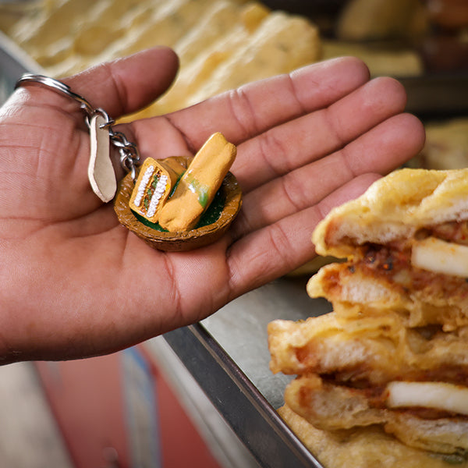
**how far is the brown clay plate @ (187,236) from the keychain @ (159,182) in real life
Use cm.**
about 2.6 cm

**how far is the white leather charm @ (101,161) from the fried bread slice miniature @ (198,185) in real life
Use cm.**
about 5.0 cm

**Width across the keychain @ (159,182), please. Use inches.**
about 2.0 in

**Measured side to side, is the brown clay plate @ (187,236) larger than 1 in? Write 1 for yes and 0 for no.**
1

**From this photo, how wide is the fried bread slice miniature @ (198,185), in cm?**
about 1.4 cm

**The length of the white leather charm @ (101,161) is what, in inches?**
about 1.4 in

